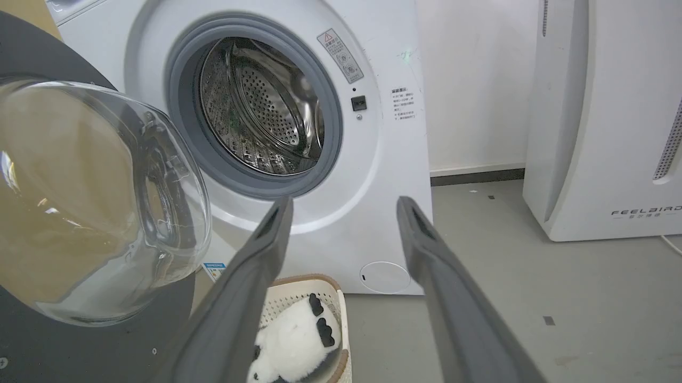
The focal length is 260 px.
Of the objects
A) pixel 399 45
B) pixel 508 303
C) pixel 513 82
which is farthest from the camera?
pixel 513 82

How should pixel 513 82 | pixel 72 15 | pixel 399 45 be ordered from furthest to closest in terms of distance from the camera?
1. pixel 513 82
2. pixel 72 15
3. pixel 399 45

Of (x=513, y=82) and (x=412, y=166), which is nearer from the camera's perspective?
(x=412, y=166)

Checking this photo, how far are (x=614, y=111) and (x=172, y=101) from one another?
0.82 metres

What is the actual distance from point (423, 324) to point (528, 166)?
0.54 meters

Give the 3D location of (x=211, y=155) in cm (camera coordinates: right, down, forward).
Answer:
(-27.8, -7.2, 56.9)

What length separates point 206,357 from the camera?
0.06 m

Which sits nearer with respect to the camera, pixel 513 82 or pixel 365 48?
pixel 365 48

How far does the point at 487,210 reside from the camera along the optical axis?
0.84 m

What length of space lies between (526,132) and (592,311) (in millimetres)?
553

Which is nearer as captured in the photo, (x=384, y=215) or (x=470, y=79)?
(x=384, y=215)

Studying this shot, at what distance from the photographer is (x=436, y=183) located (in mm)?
1009

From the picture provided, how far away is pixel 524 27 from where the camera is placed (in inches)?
27.40

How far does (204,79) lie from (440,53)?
2.144 feet

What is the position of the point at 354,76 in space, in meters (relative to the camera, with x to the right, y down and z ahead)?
(0.023, -0.169, 0.396)

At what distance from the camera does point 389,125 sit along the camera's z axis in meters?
0.41

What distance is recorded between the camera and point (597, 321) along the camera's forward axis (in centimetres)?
49.0

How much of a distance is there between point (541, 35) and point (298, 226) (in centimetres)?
68.3

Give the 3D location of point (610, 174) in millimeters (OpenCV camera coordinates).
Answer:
(569, -28, 526)

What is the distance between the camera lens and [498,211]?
825mm

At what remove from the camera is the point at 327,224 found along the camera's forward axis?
1.777 feet

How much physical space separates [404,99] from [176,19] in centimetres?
38.1

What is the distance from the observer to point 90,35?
437 millimetres
